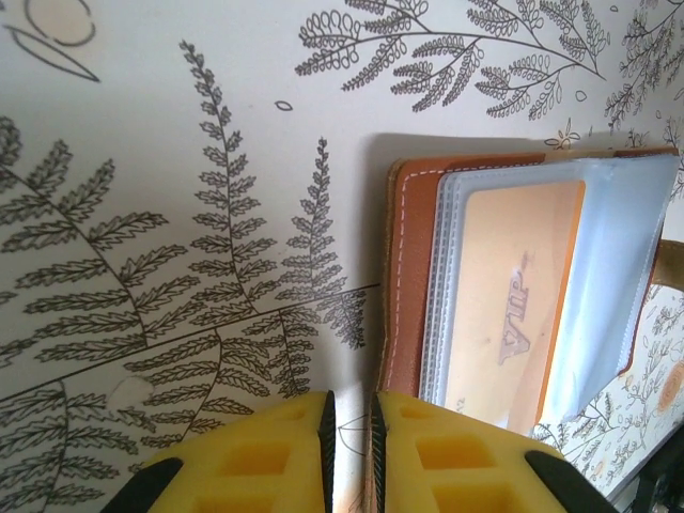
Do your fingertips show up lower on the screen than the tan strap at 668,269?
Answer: Yes
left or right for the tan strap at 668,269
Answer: Right
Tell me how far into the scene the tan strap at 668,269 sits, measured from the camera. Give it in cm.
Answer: 18.2 cm
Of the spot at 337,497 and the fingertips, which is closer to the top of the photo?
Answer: The fingertips
